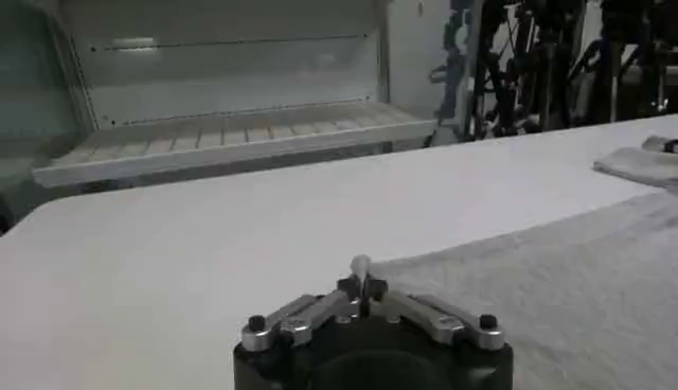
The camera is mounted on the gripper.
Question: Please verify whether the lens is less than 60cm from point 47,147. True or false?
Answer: False

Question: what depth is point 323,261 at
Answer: 26cm from the camera.

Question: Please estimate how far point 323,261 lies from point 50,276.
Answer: I'd say 20cm.

